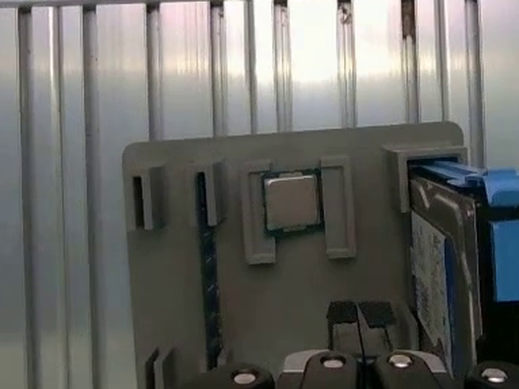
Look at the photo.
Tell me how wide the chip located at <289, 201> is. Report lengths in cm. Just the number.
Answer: 3.2
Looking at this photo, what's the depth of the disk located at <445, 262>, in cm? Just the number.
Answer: 21.9
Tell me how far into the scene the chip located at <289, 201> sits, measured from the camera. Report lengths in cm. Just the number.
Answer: 31.5
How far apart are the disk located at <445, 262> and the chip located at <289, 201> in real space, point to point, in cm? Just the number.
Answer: 11.9
